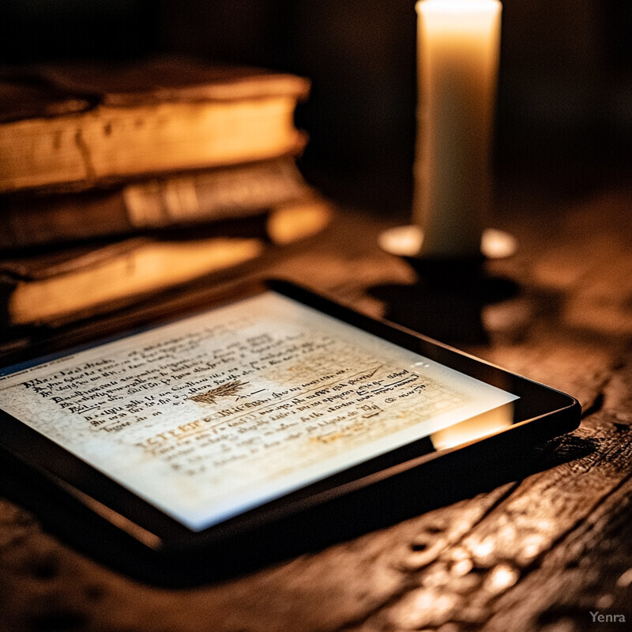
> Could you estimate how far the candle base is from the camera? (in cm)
81.0
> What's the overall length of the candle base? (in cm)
9.0
